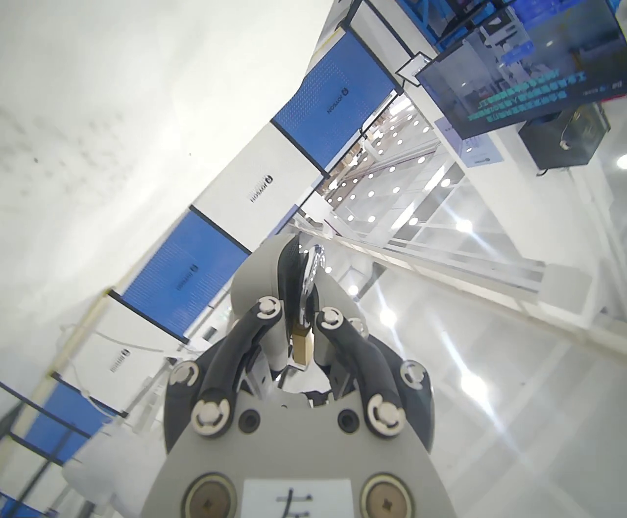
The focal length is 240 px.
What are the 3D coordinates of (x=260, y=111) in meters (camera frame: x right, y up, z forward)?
(-0.078, 0.260, 0.404)

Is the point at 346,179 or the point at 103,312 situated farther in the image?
the point at 346,179

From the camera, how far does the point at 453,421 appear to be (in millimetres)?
3774

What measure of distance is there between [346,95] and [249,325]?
3.586 m

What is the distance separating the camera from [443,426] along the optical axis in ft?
12.293

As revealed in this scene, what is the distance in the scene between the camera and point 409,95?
9.846 feet

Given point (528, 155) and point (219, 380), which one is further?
point (528, 155)

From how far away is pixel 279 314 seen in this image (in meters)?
0.091

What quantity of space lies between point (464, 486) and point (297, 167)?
557.1cm

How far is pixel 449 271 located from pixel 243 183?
12.324ft

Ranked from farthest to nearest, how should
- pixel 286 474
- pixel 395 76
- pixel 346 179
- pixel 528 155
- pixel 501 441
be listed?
pixel 346 179 > pixel 501 441 > pixel 395 76 > pixel 528 155 > pixel 286 474

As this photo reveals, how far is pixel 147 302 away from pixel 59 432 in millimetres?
1623

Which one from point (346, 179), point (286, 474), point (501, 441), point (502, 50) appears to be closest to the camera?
point (286, 474)

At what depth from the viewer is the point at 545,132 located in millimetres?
2190

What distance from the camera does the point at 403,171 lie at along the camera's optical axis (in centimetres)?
535.9

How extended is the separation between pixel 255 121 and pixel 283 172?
8.875 feet

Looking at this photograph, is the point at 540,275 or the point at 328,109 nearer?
the point at 328,109

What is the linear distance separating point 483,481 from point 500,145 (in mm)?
5005

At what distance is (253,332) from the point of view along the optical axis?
0.085 meters

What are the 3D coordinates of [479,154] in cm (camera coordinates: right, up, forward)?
(226.7, 136.1, 291.4)

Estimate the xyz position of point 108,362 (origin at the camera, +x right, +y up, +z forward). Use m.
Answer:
(-2.632, -1.385, 3.001)

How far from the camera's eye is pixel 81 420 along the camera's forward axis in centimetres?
291.9

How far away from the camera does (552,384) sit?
3.387 metres
